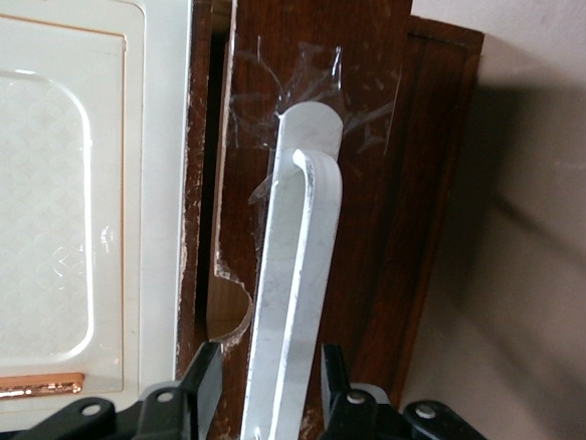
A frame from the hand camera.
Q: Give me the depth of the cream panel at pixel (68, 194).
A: 0.264 meters
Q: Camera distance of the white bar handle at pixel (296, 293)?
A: 0.166 meters
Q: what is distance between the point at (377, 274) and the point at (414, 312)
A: 0.058 meters
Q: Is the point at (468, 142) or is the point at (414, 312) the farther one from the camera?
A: the point at (414, 312)
